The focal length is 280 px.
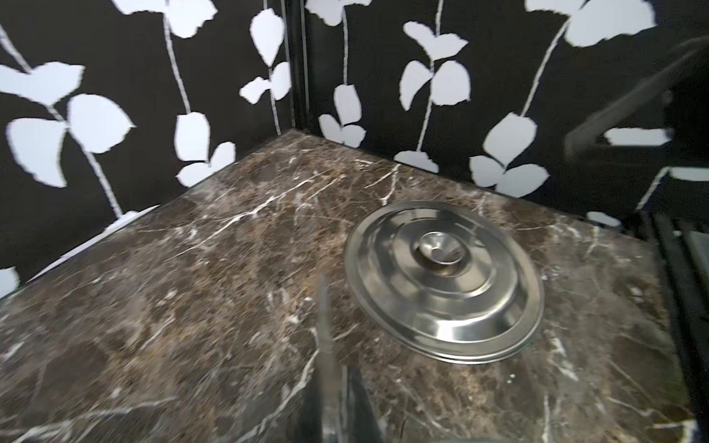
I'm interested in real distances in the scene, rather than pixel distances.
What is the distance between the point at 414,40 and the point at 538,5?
0.198 metres

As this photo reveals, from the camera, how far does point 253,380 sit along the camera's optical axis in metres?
0.281

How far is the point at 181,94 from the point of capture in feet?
1.548

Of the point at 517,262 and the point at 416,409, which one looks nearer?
the point at 416,409

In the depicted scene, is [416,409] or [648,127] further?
[648,127]

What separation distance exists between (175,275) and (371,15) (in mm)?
565

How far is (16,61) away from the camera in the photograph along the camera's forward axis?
0.297 metres

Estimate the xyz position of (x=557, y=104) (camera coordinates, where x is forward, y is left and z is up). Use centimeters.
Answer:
(49.8, -34.3, 18.6)

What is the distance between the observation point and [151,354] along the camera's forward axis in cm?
29.1

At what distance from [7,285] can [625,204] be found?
949mm

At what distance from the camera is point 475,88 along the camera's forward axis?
542mm

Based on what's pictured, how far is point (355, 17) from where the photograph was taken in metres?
0.578

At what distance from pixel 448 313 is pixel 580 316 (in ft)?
0.536

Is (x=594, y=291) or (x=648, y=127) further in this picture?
(x=648, y=127)

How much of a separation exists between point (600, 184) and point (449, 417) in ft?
1.609

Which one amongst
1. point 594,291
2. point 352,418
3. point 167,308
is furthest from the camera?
point 594,291

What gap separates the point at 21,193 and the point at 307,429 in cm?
49.5

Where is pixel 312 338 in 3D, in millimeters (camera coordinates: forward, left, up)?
(318, 48, -123)

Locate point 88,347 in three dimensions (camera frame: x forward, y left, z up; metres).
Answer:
(0.291, 0.291, -0.129)

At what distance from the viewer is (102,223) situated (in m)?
0.418

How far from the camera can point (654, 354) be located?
328 mm

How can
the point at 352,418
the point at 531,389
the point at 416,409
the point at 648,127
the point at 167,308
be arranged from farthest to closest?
the point at 648,127 > the point at 167,308 > the point at 531,389 > the point at 416,409 > the point at 352,418

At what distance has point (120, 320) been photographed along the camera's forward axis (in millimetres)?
315
